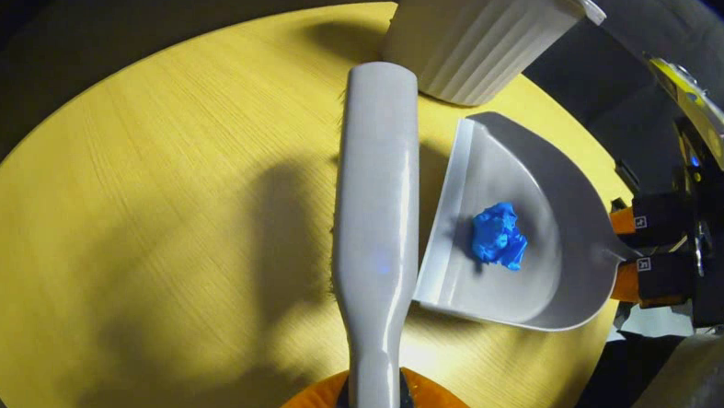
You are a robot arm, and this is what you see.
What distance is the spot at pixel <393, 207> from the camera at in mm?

106mm

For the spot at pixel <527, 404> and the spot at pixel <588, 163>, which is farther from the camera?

the spot at pixel <588, 163>

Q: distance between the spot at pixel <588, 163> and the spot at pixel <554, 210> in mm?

172mm

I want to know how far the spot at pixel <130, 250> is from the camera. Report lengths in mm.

163mm

